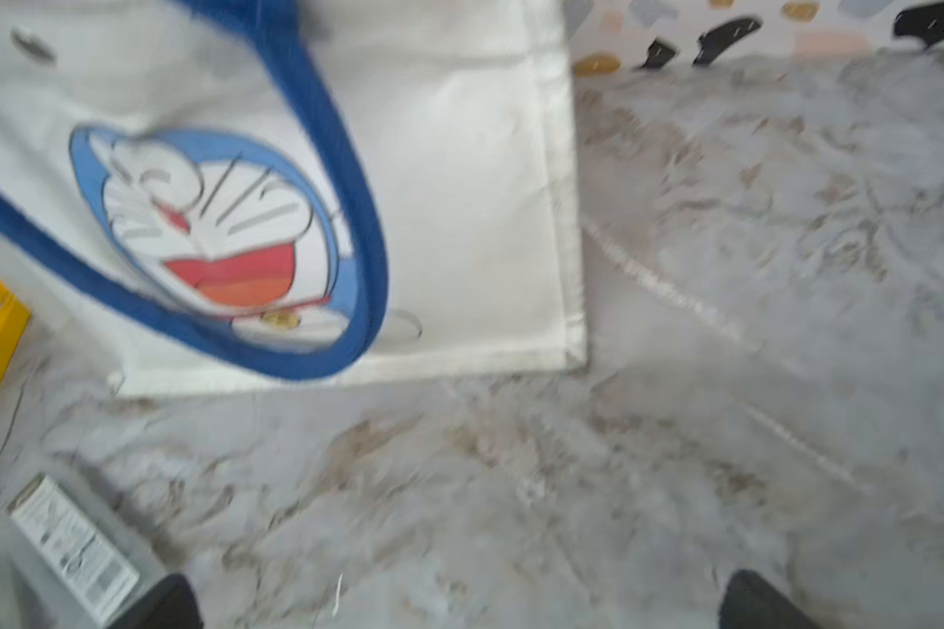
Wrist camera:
1. Would a gripper nudging the white label at pixel (96, 572) straight to the image's vertical midline push it left or right?
A: left B: right
B: right
2. Would turning the camera right swing it away from or toward the bag at pixel (203, 66)?
A: away from B: toward
A: away from
3. Would the bag at pixel (203, 66) have to move rightward in the picture to reach its centre?
A: no B: yes
B: yes
